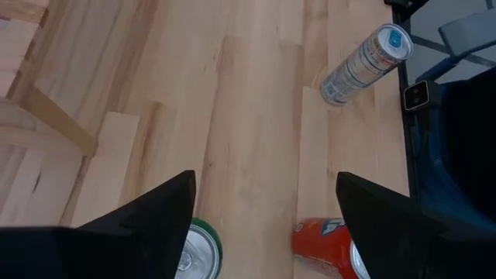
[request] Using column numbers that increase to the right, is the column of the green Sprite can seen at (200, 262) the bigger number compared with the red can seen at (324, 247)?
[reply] No
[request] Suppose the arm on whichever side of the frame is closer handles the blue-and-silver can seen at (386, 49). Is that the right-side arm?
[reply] Yes
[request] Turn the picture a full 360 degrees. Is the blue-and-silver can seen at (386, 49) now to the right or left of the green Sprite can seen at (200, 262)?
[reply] Right
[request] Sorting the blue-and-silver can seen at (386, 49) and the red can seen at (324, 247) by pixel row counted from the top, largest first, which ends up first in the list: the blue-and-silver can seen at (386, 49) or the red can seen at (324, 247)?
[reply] The red can
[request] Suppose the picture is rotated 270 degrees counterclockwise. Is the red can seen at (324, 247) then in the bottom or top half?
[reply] Bottom
